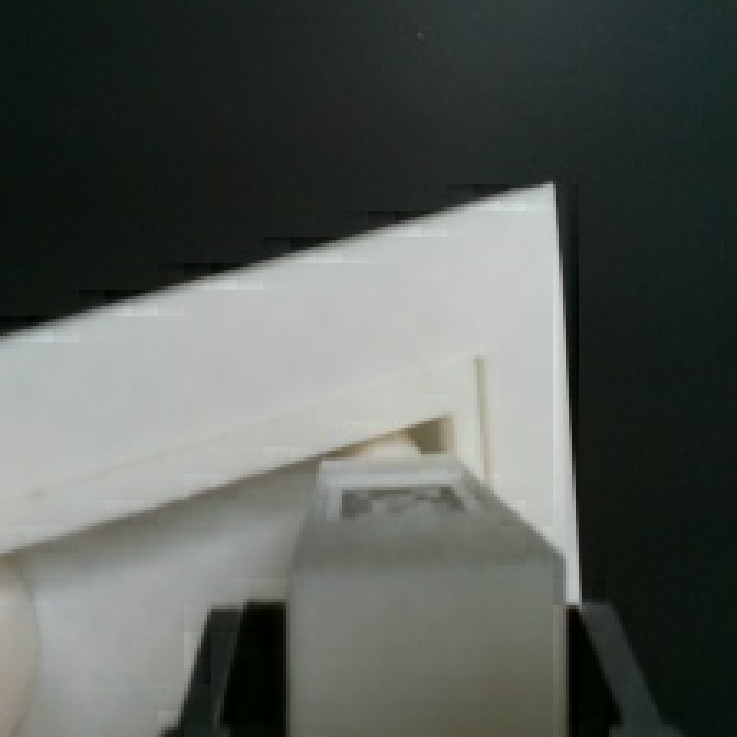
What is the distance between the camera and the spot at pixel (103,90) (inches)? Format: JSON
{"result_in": 5.5}

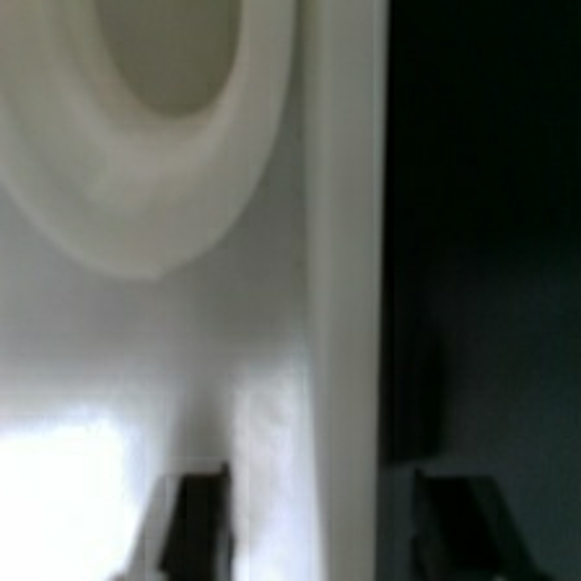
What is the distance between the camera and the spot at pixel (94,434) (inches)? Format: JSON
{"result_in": 3.1}

